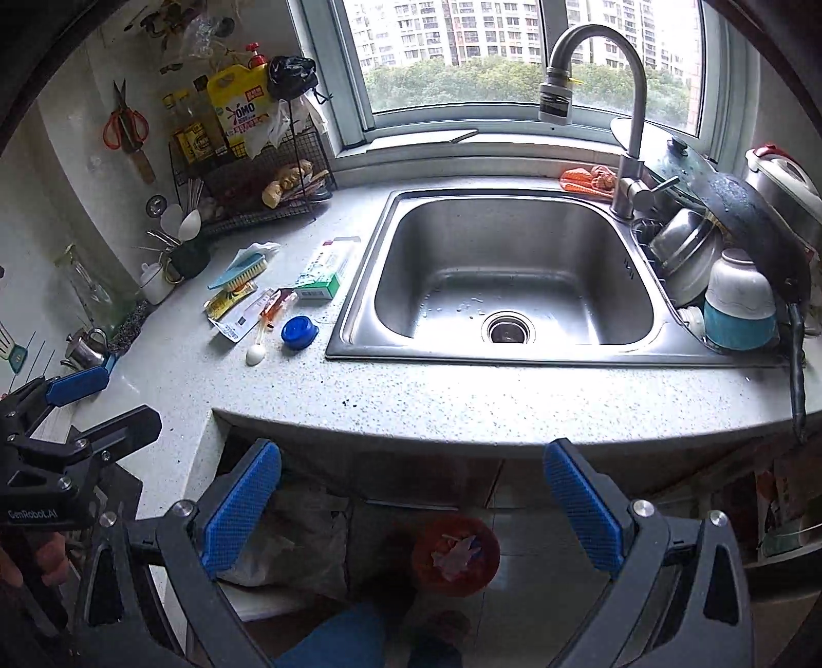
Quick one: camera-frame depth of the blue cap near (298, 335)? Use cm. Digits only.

36.0

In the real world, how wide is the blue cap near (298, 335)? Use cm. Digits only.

4.3

